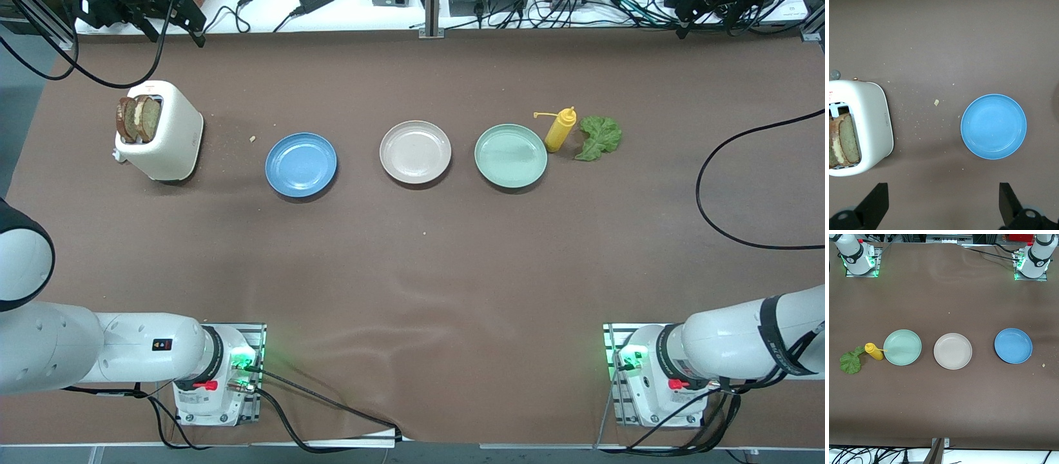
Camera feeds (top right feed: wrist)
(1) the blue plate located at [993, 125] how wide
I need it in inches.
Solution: About 7.8 in.
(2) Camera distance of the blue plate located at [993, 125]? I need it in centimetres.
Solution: About 57.9 cm.
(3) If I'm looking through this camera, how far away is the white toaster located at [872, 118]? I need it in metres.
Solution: About 0.452 m.
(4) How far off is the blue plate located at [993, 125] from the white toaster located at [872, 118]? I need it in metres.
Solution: About 0.343 m.
